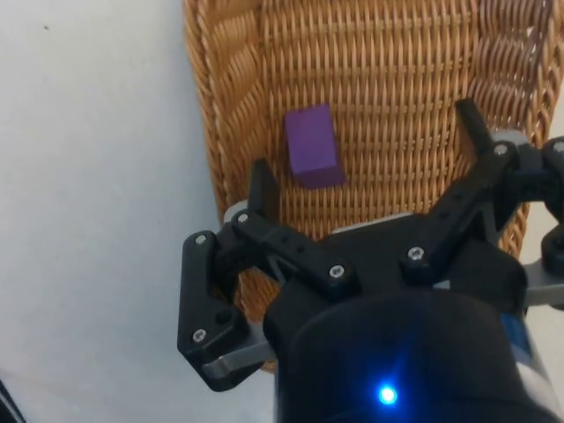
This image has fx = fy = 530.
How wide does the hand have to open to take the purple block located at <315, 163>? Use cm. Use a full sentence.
The width across the purple block located at <315, 163> works out to 3.0 centimetres.
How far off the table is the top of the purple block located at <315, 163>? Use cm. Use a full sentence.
Measured up from the table, the highest point of the purple block located at <315, 163> is at 4.1 centimetres.
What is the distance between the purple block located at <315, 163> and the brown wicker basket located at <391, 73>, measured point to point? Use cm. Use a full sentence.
The estimated distance from the brown wicker basket located at <391, 73> to the purple block located at <315, 163> is 7.2 centimetres.
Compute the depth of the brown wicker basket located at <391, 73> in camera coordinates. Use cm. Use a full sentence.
Looking through the camera, the brown wicker basket located at <391, 73> is about 33.1 centimetres away.
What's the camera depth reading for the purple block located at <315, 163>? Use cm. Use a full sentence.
From the look of it, the purple block located at <315, 163> is 33.9 centimetres from the camera.
